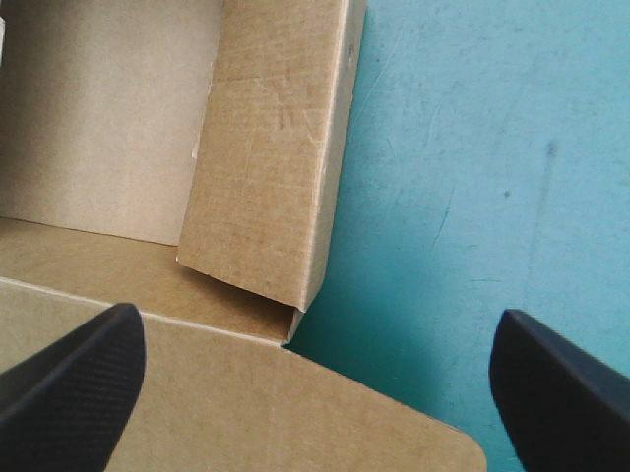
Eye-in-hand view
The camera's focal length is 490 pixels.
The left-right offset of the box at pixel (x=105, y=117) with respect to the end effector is 142mm to the left.
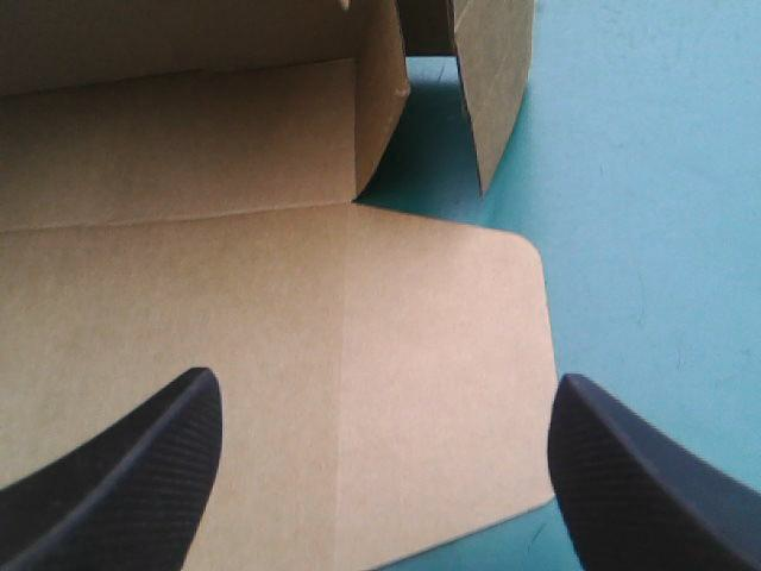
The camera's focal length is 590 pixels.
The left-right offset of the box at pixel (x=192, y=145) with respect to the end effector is 115mm to the left.
